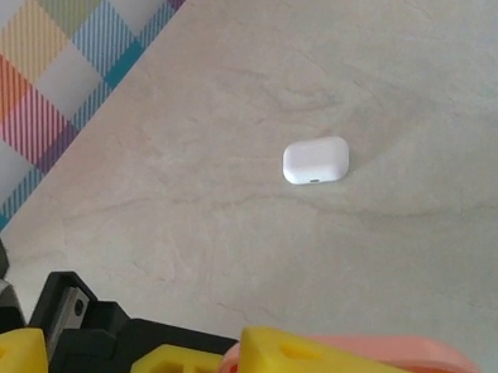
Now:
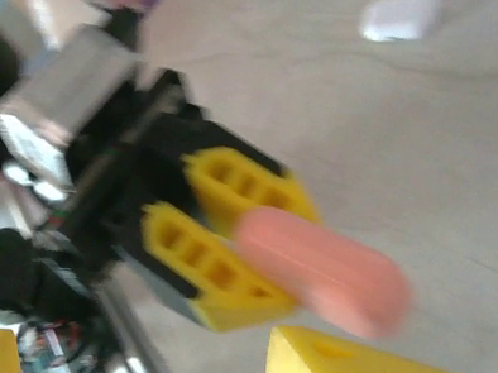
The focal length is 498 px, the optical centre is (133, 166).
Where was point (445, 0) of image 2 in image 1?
[352, 144]
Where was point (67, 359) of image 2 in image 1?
out of view
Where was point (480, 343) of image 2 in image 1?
out of view
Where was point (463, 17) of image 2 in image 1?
[373, 159]
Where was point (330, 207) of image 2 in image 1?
hidden
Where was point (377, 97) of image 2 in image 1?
[309, 241]
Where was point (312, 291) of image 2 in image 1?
moved
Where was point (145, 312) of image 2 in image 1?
out of view
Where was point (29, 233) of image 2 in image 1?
out of view
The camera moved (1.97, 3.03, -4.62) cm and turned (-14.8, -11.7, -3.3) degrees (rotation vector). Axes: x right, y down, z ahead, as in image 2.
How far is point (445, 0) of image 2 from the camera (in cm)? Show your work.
Same point in image 1: (352, 144)
Lens distortion: small
Without the rotation = (352, 144) rotated by (14.8, 11.7, 3.3) degrees = (507, 17)
Disparity in x = 507 - 445 = 62 px
Pixels from centre = 507 - 133 = 374 px
Depth = (focal length * move right - pixels from centre * move ahead) / disparity = (498 * 1.97 - 374 * (-4.62)) / 62 = (981.06 - (-1727.88)) / 62 = 2708.94 / 62 = 43.7 cm
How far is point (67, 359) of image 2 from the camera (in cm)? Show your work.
Same point in image 1: out of view, so can't triangulate
Estimated depth ~ 54.8 cm
